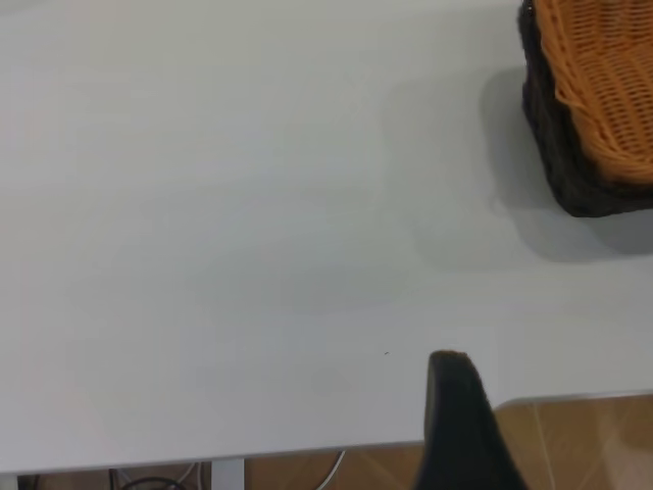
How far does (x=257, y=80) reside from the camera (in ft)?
1.944

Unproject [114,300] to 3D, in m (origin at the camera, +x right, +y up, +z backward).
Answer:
(-0.173, -0.038, -0.498)

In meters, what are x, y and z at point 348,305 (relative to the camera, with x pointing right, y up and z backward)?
(0.012, -0.043, -0.498)

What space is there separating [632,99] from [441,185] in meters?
0.161

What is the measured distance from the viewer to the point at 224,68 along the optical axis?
0.598m

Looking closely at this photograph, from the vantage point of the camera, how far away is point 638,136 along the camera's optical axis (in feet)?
1.572

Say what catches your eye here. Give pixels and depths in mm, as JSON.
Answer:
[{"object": "brown basket", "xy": [613, 82], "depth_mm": 506}, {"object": "black basket", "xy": [556, 154], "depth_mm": 469}, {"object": "brown floor", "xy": [582, 450], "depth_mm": 1449}]

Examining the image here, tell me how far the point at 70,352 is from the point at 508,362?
1.093 feet

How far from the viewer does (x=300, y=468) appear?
140.4 centimetres

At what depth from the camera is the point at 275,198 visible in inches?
21.21

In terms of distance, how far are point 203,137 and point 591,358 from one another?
1.225ft

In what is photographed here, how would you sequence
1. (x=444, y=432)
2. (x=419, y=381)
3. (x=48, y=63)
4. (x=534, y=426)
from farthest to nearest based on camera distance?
(x=534, y=426) > (x=48, y=63) > (x=419, y=381) > (x=444, y=432)

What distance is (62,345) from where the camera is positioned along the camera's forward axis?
0.482 metres

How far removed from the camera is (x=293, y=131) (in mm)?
568

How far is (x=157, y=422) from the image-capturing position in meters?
0.459

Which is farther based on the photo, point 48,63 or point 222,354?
point 48,63

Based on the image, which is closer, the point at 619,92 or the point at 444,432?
the point at 444,432

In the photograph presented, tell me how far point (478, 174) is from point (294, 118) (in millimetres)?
173
